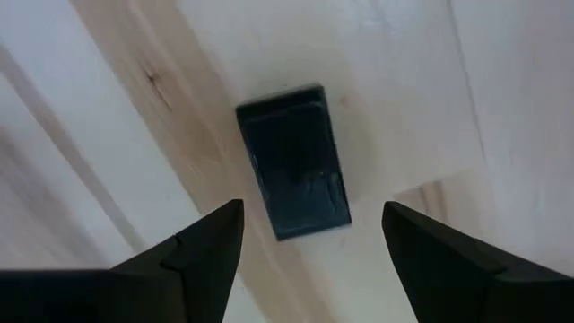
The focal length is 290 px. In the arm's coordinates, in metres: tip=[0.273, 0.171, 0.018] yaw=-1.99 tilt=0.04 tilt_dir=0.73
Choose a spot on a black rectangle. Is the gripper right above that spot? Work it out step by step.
Black rectangle: at (295, 161)
Where the gripper would land: (313, 198)
Offset right in the image ≈ -0.007 m
Offset up in the image ≈ 0.016 m
Image right, in the arm's axes = (cos(yaw), sin(yaw)) = (cos(-1.99), sin(-1.99)) = (-0.407, -0.913)
Image up, in the arm's axes = (-sin(yaw), cos(yaw)) = (0.913, -0.407)
Move = offset right × image right + offset up × image up = -0.007 × (-0.407, -0.913) + 0.016 × (0.913, -0.407) = (0.017, 0.000) m
Target = tip + move = (0.273, 0.171) + (0.017, 0.000) = (0.290, 0.171) m
Length of the move = √(0.017² + 0.000²) = 0.017 m
Lined up (within 0.02 m)? 0.017 < 0.02, so yes
